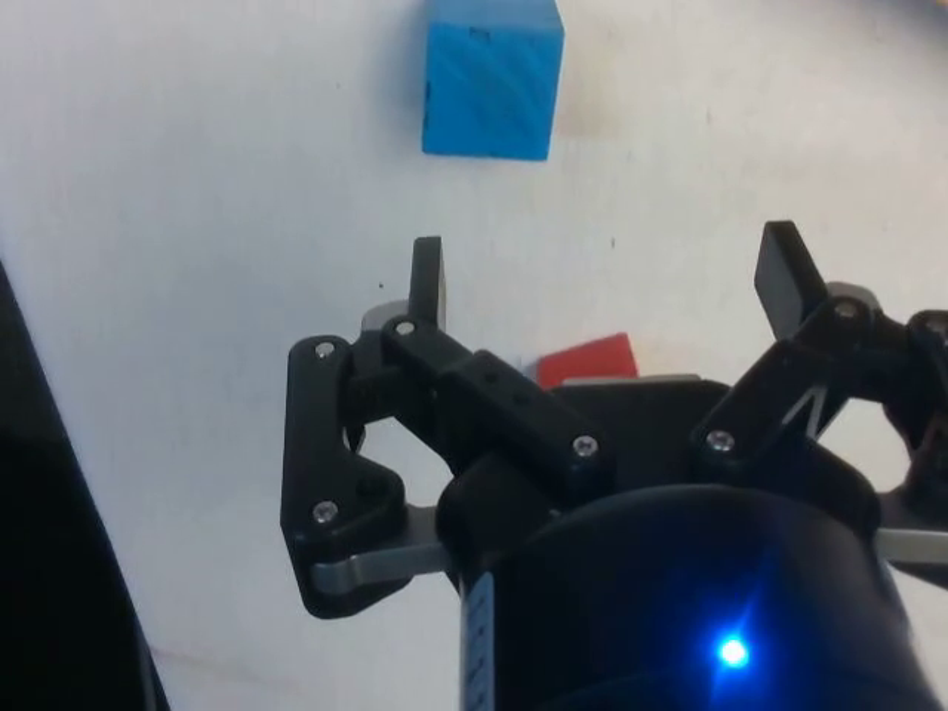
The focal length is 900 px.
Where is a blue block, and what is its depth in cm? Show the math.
Position in the image: (495, 51)
Edges: (427, 74), (557, 80)
Size in the image = sqrt((557 - 427)^2 + (80 - 74)^2) = 130 px
Real size: about 4.6 cm
Depth = focal length * real size / size in the image = 900 * 4.6 / 130 = 31.8 cm
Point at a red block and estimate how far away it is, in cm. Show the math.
Position in the image: (608, 356)
Edges: (538, 367), (633, 354)
Size in the image = sqrt((633 - 538)^2 + (367 - 354)^2) = 96 px
Real size: about 4.9 cm
Depth = focal length * real size / size in the image = 900 * 4.9 / 96 = 45.9 cm
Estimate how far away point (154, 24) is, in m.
0.364
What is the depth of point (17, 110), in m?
0.385
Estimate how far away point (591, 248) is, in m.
0.429
